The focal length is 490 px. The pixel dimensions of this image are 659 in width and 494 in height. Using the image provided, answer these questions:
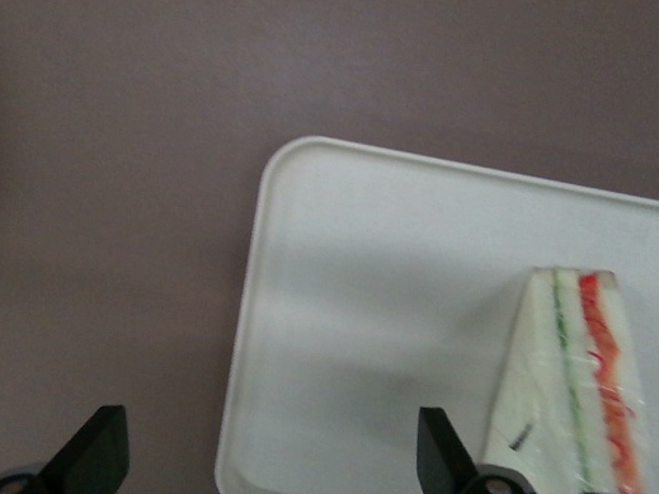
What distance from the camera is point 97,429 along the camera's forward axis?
12.7cm

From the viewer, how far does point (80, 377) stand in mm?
346

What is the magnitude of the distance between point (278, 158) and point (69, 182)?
145 mm

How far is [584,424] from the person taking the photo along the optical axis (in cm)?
24.5

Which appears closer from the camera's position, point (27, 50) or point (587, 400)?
point (587, 400)

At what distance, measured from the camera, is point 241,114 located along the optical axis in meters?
0.31

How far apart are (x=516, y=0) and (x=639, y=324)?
20.8 centimetres

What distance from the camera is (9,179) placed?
1.069 feet

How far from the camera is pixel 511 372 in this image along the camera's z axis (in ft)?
1.00

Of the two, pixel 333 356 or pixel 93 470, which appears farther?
pixel 333 356

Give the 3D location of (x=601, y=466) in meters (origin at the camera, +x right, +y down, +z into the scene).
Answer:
(0.126, 0.102, 0.230)

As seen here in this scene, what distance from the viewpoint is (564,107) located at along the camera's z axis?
292 millimetres

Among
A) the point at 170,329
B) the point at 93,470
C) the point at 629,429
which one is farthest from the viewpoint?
the point at 170,329

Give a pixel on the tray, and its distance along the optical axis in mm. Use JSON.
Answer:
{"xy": [361, 313], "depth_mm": 320}

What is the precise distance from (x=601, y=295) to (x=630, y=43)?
0.471 feet

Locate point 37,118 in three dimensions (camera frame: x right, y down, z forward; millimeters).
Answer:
(-192, -84, 317)

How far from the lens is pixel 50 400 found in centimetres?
35.1

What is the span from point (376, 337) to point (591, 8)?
229 mm
